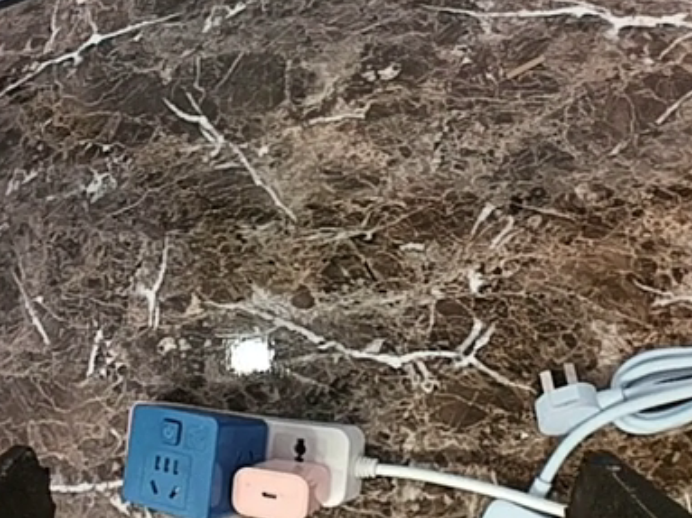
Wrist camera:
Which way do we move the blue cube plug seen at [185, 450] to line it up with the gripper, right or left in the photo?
right

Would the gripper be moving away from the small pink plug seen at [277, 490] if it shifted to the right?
yep

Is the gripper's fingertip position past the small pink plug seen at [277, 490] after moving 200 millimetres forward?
yep

